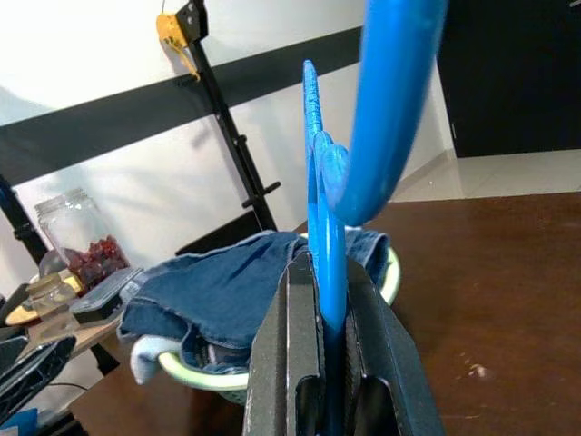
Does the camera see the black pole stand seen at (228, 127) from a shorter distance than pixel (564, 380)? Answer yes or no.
no

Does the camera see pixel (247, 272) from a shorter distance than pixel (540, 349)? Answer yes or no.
no

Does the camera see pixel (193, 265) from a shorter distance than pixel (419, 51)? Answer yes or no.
no

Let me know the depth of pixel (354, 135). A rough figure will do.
0.05 meters

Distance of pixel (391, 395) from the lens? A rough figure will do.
0.06 meters

